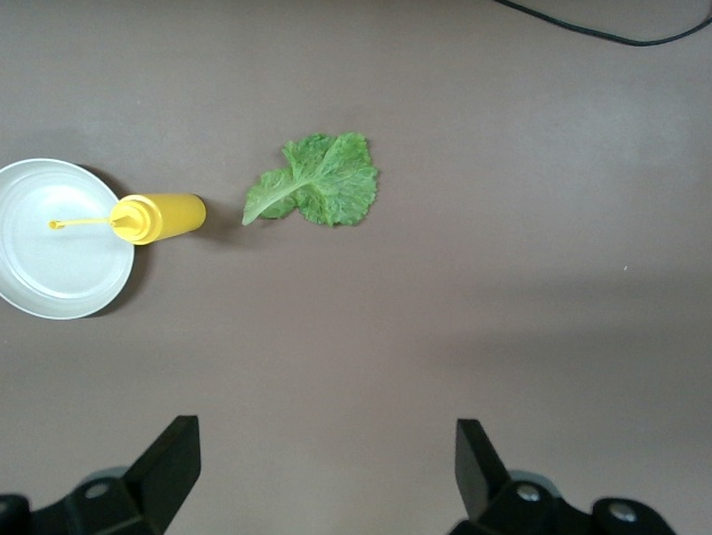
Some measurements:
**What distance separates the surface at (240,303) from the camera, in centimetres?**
It's 57.2 centimetres away.

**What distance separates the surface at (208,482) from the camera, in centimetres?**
It's 61.4 centimetres away.

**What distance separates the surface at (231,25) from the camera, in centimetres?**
It's 51.9 centimetres away.

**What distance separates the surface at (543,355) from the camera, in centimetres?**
It's 58.1 centimetres away.

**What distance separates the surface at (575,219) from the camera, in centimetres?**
It's 55.2 centimetres away.

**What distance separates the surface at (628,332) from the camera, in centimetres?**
It's 57.5 centimetres away.

